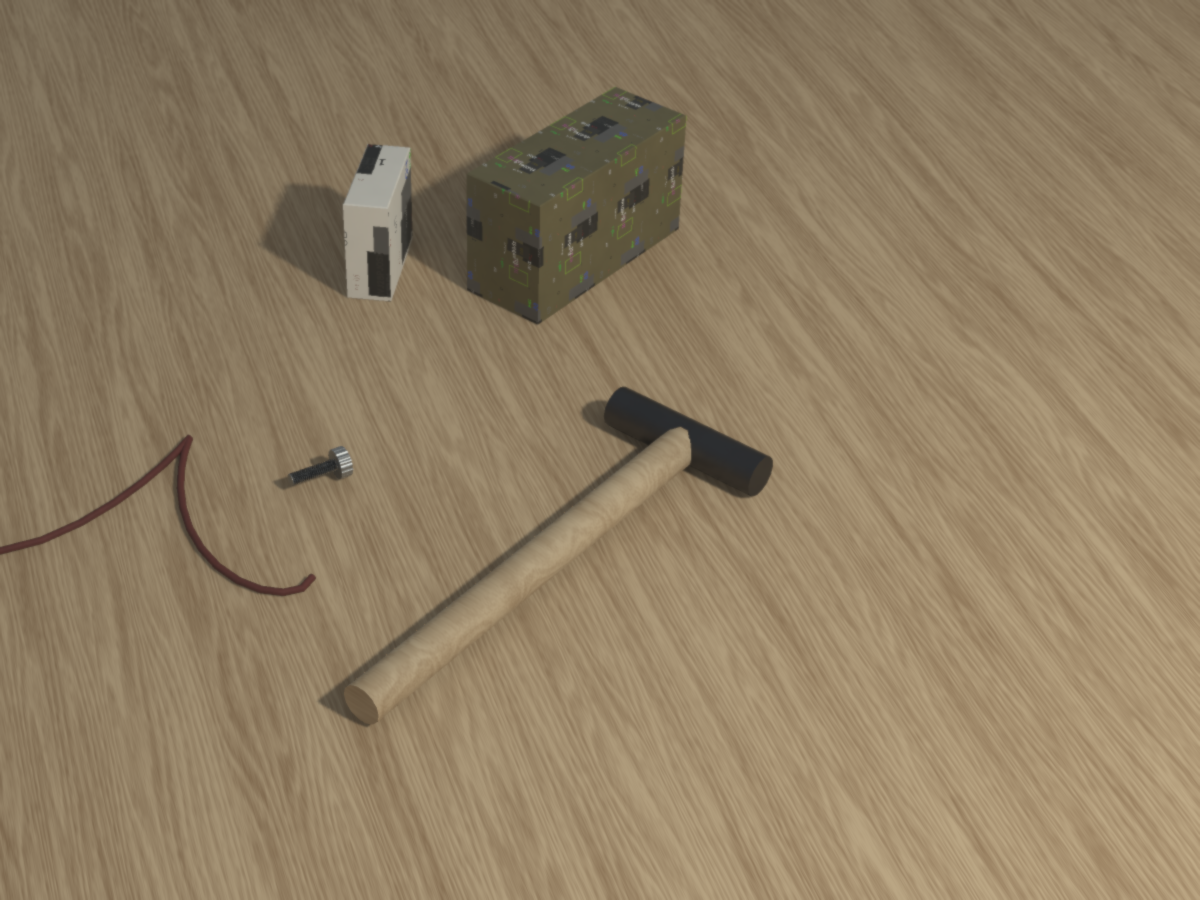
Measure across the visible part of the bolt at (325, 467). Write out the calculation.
True size ~ 3.9 cm
Edges: (288, 479), (350, 459)
Size in the image = sqrt((350 - 288)**2 + (479 - 459)**2) = 65 px
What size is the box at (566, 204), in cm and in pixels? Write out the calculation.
True size ~ 18.6 cm
Edges: (467, 273), (685, 124)
Size in the image = sqrt((685 - 467)**2 + (273 - 124)**2) = 264 px
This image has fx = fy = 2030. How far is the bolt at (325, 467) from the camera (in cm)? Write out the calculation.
Distance = focal length * true size / size in the image = 2030 * 3.9 / 65 = 121.8 cm
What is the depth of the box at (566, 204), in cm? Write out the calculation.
Distance = focal length * true size / size in the image = 2030 * 18.6 / 264 = 143.0 cm
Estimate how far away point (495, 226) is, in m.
1.349
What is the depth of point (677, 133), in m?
1.414
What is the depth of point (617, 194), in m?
1.383
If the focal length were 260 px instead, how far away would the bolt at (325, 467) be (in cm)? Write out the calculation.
Distance = focal length * true size / size in the image = 260 * 3.9 / 65 = 15.6 cm
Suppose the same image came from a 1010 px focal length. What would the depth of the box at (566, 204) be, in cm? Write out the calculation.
Distance = focal length * true size / size in the image = 1010 * 18.6 / 264 = 71.2 cm
